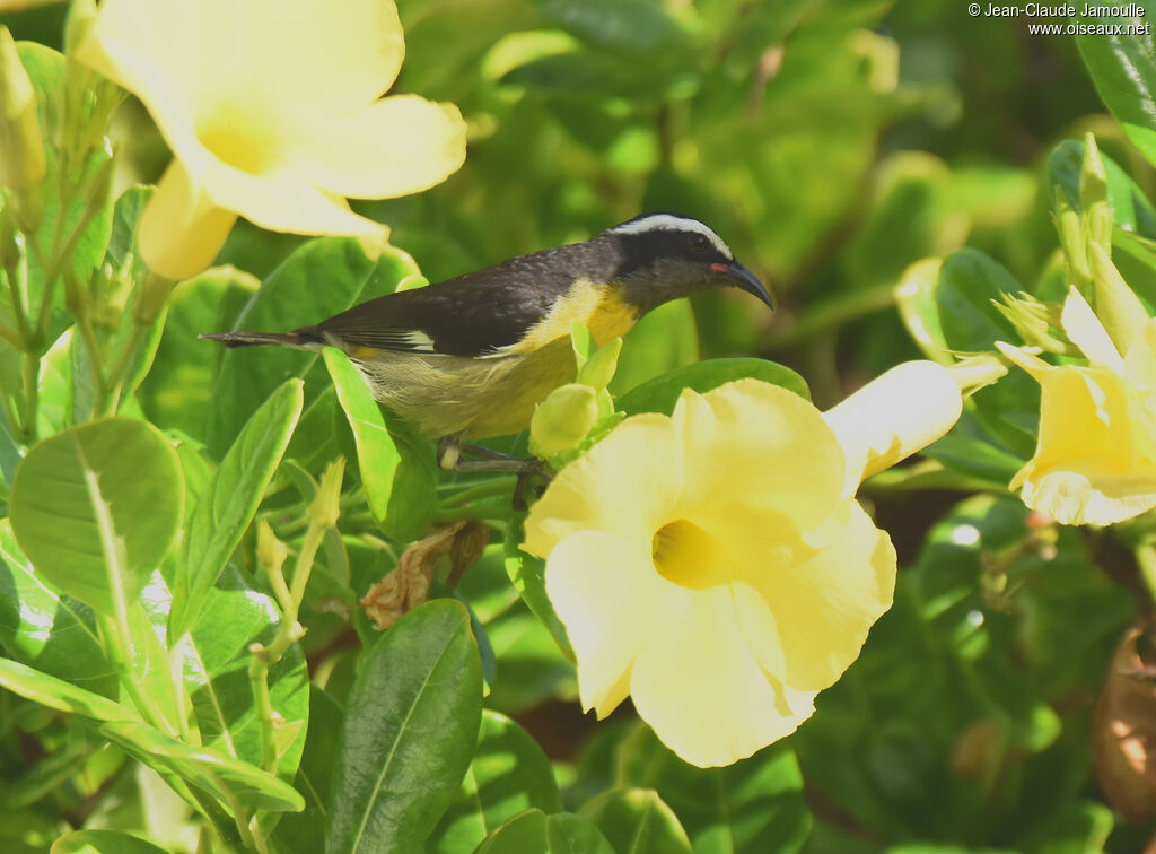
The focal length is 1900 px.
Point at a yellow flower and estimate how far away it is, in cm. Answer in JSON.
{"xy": [727, 555], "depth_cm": 32.0}
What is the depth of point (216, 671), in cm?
34.1
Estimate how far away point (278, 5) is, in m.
0.310
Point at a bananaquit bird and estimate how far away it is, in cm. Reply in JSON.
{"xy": [514, 329], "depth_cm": 42.3}
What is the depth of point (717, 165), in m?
0.577
